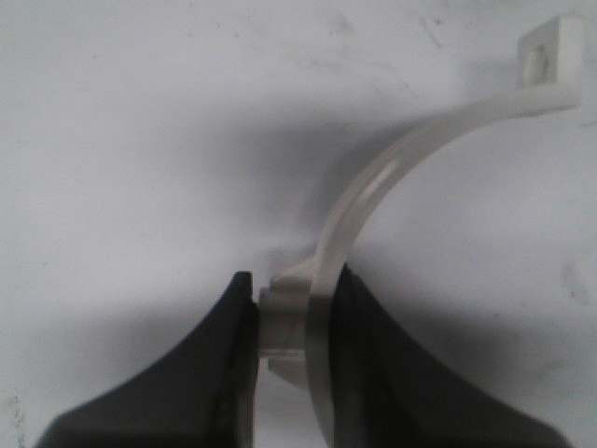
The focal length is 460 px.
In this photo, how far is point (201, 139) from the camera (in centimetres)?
14.6

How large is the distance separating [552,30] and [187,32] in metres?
0.104

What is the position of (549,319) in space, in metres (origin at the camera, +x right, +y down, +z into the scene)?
(0.085, 0.040, 0.157)

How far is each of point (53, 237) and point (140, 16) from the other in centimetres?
7.4

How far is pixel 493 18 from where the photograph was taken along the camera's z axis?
15.1 cm

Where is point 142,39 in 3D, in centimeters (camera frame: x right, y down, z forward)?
(-4.9, -5.1, 14.4)

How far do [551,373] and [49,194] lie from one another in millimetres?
175

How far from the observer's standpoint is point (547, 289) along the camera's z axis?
15.6 centimetres

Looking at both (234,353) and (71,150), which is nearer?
(234,353)

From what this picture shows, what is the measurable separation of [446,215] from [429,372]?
0.084m

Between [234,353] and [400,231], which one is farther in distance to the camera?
[400,231]

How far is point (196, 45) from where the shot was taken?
14.5 cm

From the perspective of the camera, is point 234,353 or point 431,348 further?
point 431,348

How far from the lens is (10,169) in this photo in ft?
0.466

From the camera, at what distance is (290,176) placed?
5.82 inches

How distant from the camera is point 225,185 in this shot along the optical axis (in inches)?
5.78

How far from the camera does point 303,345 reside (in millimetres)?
123

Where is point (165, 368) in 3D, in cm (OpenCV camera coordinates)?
(-2.2, 2.7, 7.7)

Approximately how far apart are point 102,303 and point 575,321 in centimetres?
15.7

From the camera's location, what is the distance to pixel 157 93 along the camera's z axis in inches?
5.70

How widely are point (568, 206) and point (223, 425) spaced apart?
14.0 centimetres
